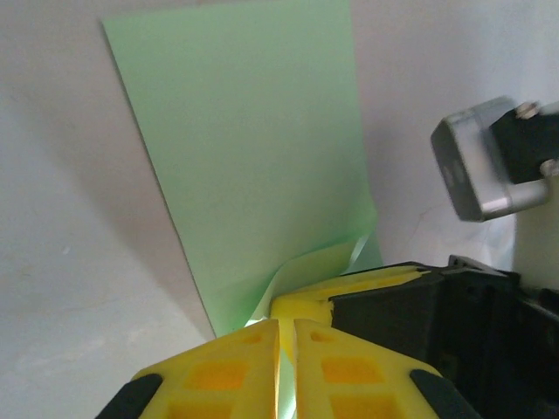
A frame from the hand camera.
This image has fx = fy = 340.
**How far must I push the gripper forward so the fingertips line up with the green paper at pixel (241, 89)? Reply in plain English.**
It's 6.0 cm.

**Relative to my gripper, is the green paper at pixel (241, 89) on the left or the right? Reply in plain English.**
The answer is left.

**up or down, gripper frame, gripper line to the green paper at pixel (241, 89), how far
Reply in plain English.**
It's 5.7 cm up.

